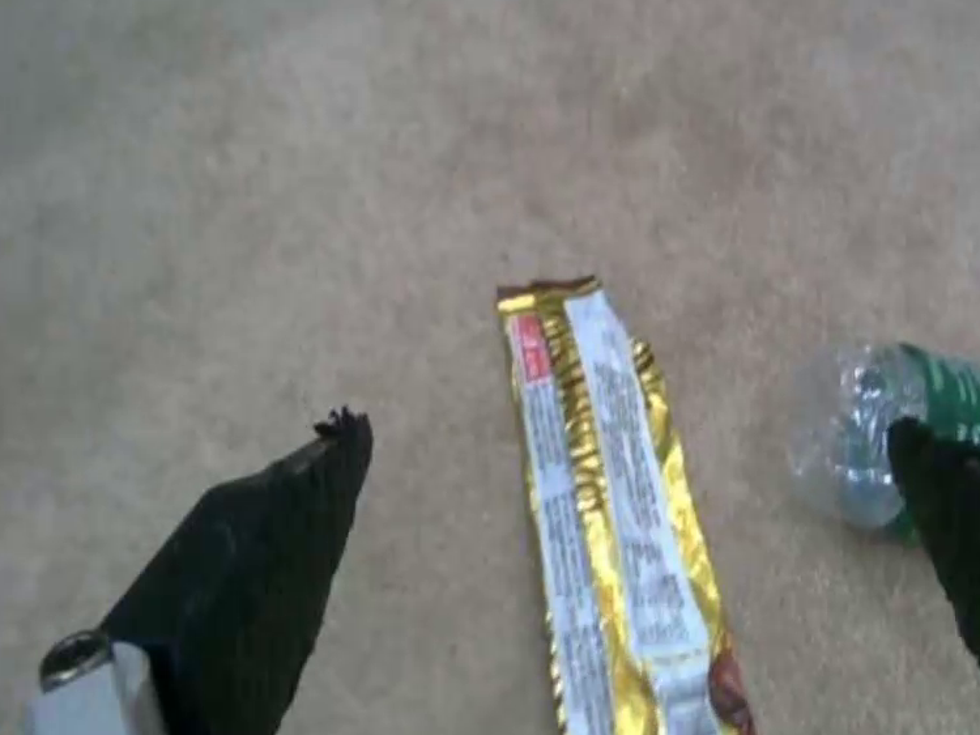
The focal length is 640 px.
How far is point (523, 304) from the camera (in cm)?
30.4
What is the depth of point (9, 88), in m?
0.314
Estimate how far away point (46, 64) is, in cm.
32.6
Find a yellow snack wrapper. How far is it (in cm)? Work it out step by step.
Location: (625, 570)
Edges: (541, 575), (708, 552)
Size in pixels = sqrt((708 - 541)^2 + (575 - 552)^2) = 169 px
True size: about 6.8 cm
Distance = focal length * true size / size in pixels = 640 * 6.8 / 169 = 25.8 cm
